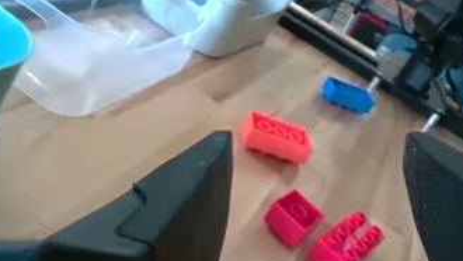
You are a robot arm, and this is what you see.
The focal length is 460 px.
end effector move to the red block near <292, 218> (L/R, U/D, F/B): 0.5 cm to the left / 15.2 cm down / 17.6 cm forward
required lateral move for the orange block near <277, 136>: left
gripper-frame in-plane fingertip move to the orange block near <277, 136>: 1.8 cm to the left / 13.8 cm down
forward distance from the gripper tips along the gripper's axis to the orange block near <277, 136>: 27.4 cm
